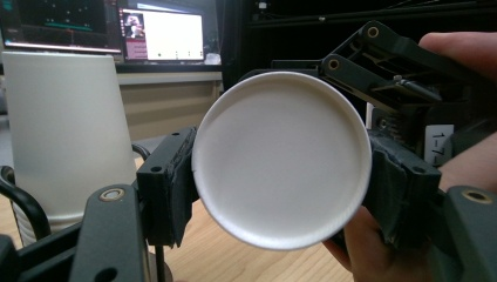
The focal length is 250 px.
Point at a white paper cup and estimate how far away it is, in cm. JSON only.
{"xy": [281, 159], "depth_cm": 8.7}
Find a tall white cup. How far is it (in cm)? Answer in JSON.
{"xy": [73, 152], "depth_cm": 14.2}
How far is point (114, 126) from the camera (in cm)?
15.8
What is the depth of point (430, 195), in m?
0.07
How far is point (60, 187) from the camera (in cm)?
14.2
